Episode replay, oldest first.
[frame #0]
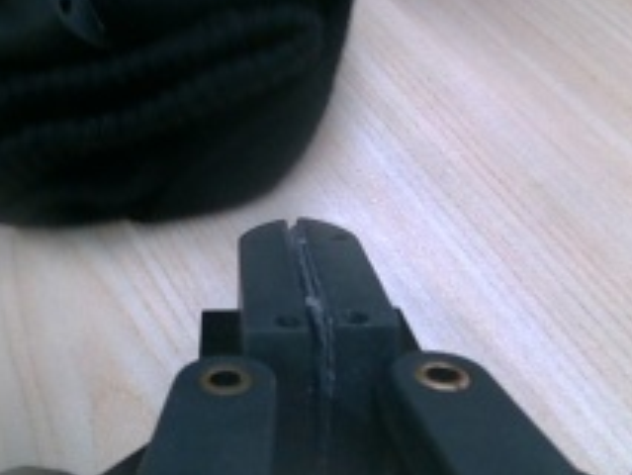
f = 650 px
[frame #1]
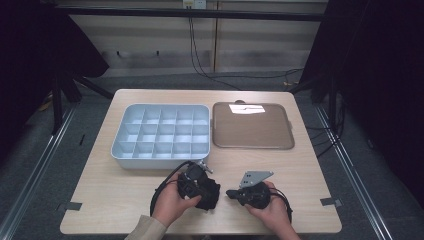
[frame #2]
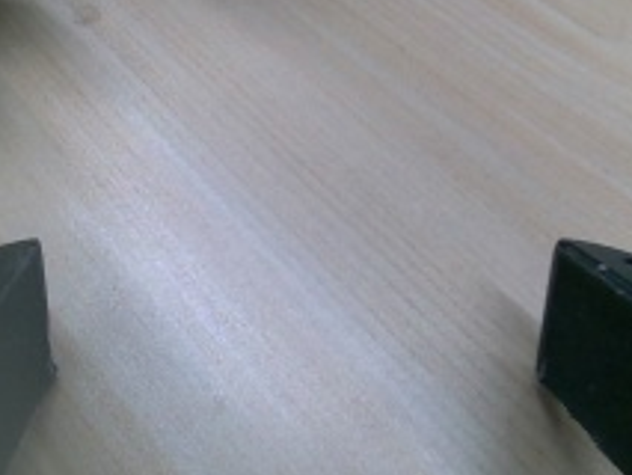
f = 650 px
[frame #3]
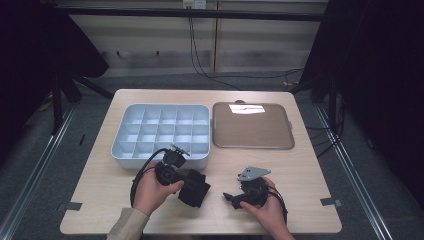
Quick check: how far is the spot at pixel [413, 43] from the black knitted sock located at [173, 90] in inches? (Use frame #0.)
I'd say 2.5 in.
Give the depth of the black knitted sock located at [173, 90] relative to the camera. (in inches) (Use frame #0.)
Roughly 4.7 in.
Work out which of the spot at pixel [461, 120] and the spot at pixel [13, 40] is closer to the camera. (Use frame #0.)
I'd say the spot at pixel [13, 40].
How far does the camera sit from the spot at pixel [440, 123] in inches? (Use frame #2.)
5.0 in or so.
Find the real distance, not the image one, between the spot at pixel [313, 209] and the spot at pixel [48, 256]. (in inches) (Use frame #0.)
About 2.1 in.
